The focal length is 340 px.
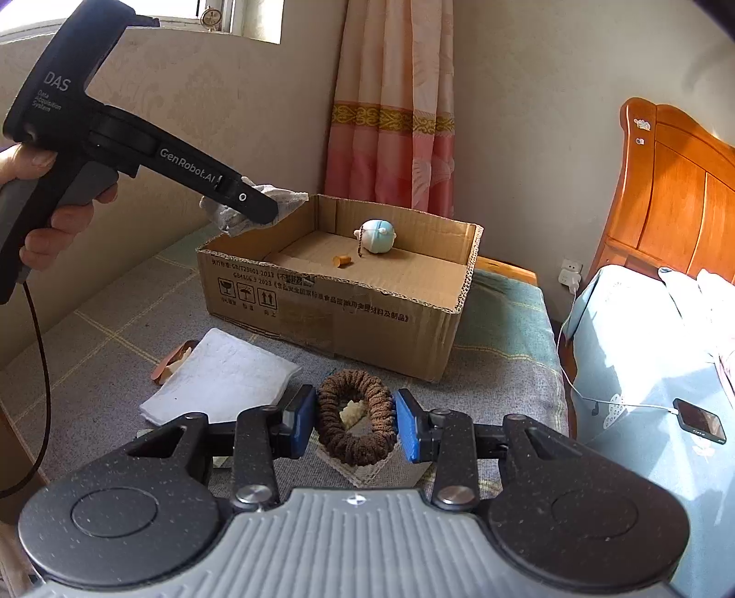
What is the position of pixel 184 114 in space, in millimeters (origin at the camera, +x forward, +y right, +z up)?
(424, -272, 318)

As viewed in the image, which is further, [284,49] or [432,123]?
[432,123]

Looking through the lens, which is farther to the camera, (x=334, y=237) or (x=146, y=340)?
(x=334, y=237)

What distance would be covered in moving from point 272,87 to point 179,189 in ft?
1.01

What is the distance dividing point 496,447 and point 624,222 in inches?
44.83

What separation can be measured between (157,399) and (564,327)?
48.20 inches

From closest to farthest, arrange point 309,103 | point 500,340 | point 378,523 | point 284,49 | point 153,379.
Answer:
point 378,523 → point 153,379 → point 500,340 → point 284,49 → point 309,103

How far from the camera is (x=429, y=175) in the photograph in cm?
89.3

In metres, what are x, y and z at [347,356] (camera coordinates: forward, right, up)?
(0.300, -0.009, -0.036)

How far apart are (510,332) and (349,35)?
0.87 metres

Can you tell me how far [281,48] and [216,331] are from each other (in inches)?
24.98

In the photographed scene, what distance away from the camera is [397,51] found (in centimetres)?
68.5

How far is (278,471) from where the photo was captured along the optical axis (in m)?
0.21

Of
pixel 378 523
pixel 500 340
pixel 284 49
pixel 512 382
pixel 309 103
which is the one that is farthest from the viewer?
pixel 309 103

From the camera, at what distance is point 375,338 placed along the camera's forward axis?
27.7 centimetres

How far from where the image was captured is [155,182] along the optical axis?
1.403ft

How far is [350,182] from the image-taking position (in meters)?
0.90

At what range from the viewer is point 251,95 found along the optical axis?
54.1 centimetres

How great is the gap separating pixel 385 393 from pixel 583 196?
4.097 feet

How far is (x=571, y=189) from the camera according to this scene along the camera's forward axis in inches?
39.24

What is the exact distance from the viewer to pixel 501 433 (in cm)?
9.6

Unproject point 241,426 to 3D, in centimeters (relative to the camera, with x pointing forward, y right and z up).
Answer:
(9.2, -3.3, -3.2)

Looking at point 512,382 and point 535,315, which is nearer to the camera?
point 512,382
